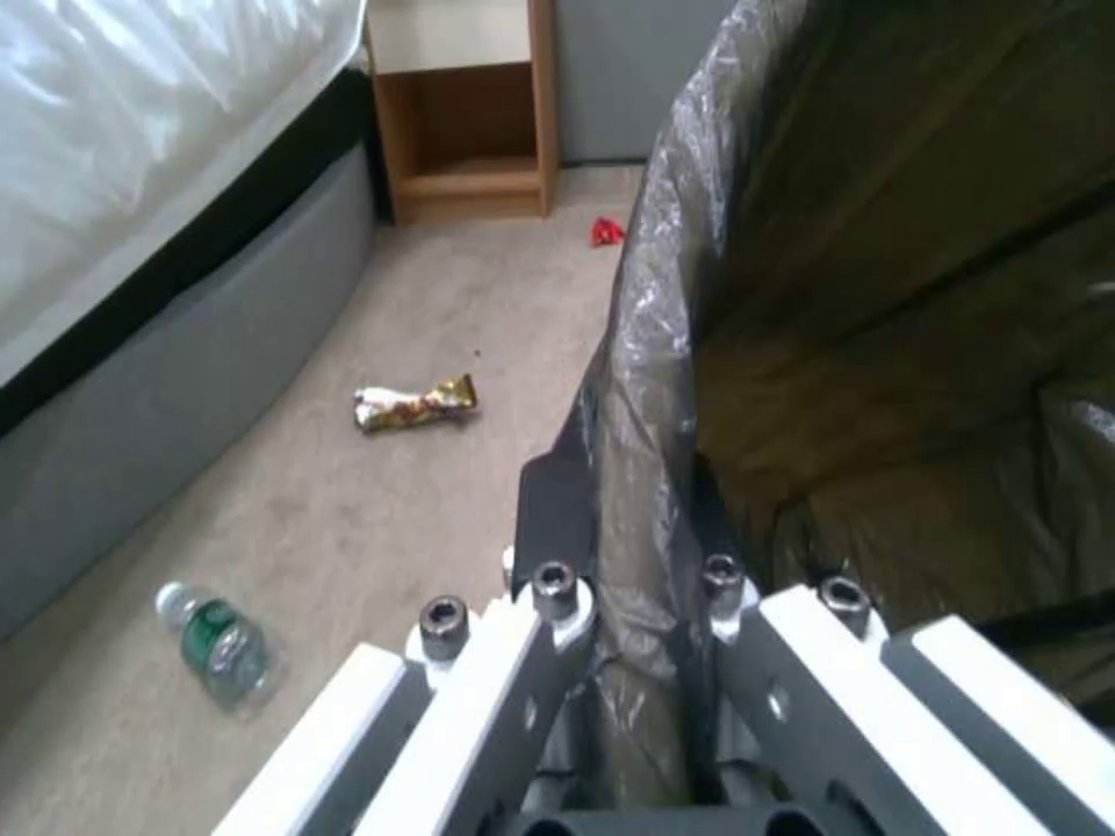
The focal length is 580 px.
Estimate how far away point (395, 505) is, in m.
0.77
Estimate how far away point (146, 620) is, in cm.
65.8
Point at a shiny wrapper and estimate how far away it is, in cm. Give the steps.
Location: (381, 408)
Endpoints: (354, 411), (475, 395)
Size in the image = sqrt((475 - 354)**2 + (411 - 395)**2) = 122 px
True size ~ 18.4 cm
Distance from the camera = focal length * true size / size in the image = 580 * 18.4 / 122 = 87.5 cm
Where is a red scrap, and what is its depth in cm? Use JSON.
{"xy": [605, 230], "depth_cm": 133.8}
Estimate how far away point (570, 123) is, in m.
1.69
